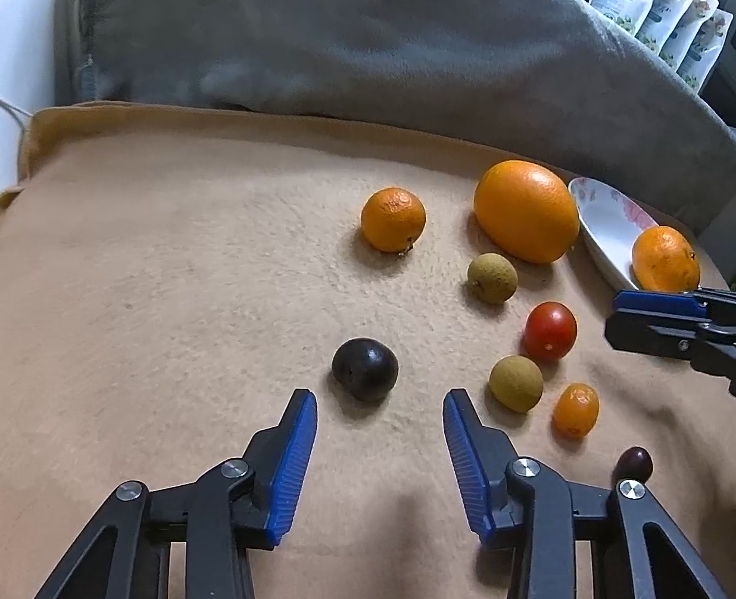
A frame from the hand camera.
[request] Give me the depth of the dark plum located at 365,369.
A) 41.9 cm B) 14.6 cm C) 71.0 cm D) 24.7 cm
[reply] B
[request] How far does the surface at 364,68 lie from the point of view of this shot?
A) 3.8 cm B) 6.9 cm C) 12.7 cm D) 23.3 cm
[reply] D
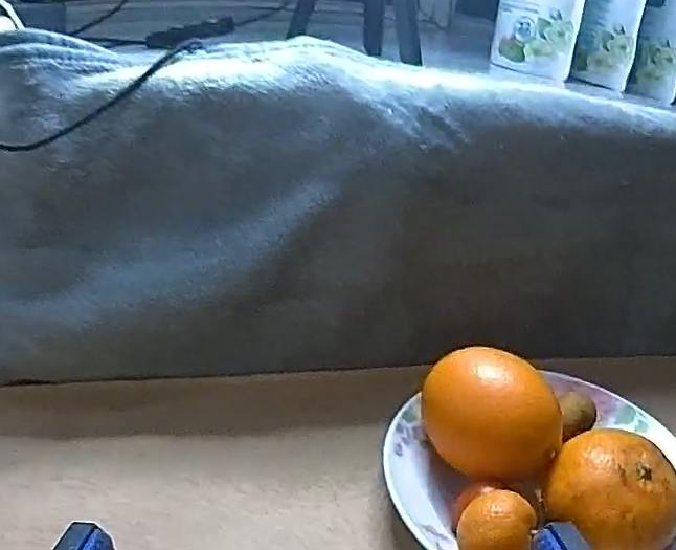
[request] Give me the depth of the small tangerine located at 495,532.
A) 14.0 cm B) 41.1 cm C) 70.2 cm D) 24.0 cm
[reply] D
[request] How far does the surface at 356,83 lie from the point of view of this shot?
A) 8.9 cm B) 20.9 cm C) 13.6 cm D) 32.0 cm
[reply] D
